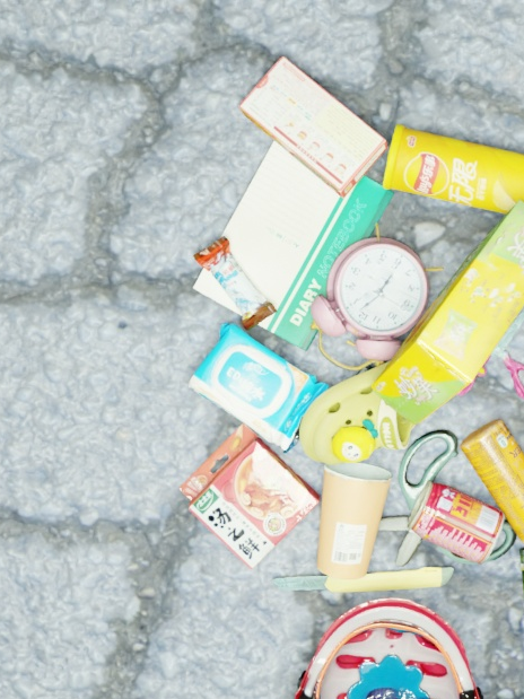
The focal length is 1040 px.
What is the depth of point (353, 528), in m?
1.146
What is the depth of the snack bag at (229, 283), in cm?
116.8
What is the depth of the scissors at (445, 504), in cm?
121.0
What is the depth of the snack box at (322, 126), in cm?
114.6
